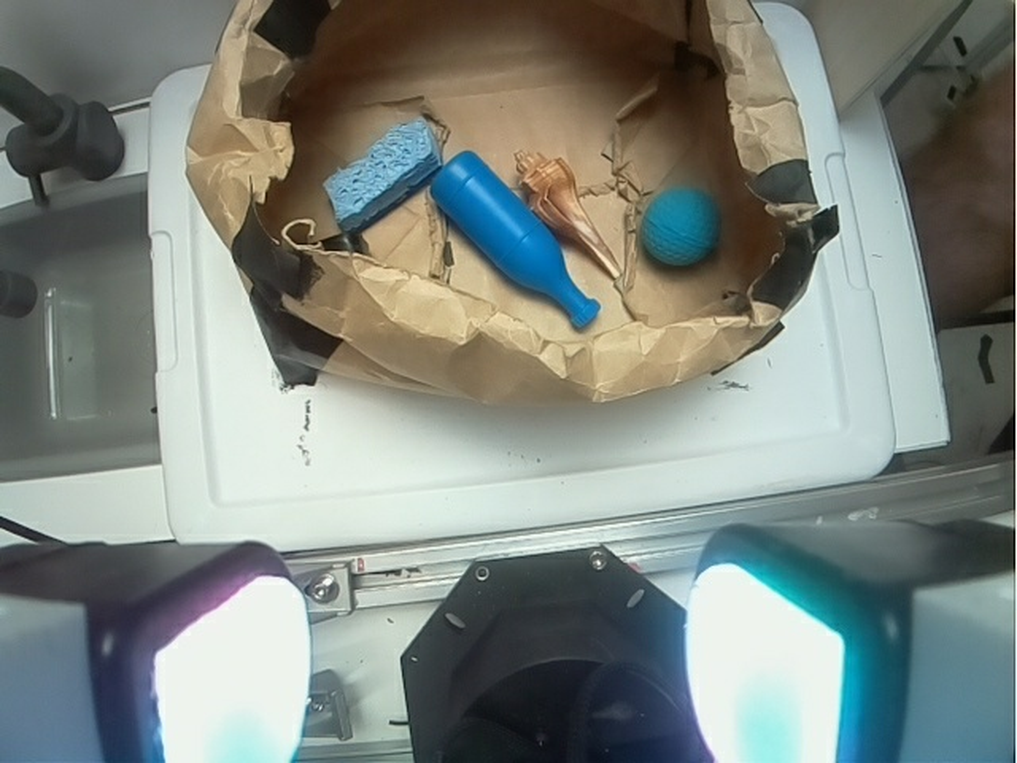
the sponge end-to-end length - 7cm
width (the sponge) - 3cm
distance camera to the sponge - 27cm
